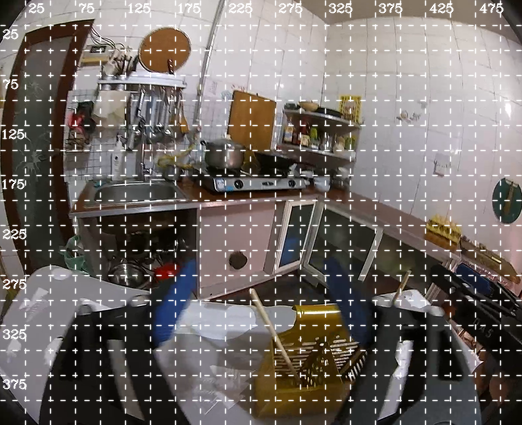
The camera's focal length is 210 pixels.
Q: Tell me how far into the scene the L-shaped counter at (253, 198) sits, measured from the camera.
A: 112.2 cm
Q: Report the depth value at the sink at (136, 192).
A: 93.6 cm
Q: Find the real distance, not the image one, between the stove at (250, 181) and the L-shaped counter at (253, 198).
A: 11.0 cm
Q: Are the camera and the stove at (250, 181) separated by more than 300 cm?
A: No
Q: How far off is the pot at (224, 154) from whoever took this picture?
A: 114.3 cm
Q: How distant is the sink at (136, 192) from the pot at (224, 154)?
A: 54.0 cm
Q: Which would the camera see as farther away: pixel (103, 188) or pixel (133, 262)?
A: Pixel (133, 262)
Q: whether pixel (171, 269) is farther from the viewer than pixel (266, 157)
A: No
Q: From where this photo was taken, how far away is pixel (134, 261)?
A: 112.7 cm
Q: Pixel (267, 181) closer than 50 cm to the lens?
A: No
